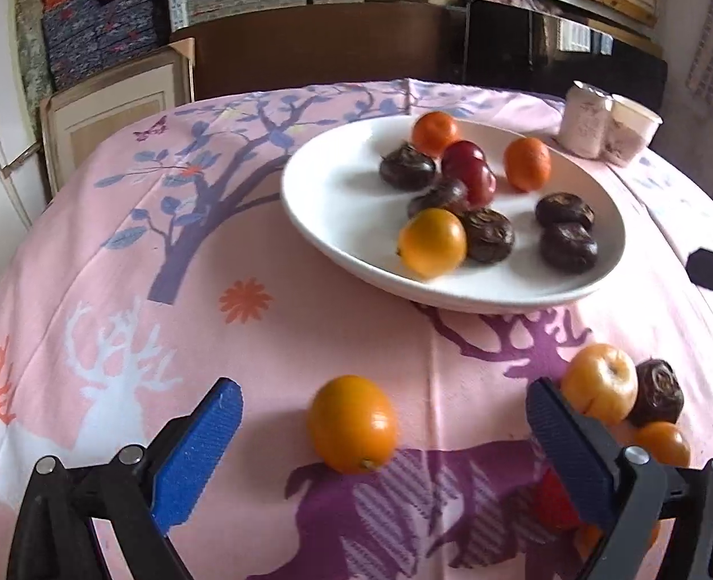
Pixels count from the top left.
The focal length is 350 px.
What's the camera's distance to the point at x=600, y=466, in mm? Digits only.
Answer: 58
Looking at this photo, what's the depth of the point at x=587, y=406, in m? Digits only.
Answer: 0.124
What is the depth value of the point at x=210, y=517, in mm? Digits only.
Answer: 118
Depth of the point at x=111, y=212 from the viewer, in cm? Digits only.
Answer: 26.7
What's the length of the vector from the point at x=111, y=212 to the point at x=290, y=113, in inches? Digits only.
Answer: 10.0
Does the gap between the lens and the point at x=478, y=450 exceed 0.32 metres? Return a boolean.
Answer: false
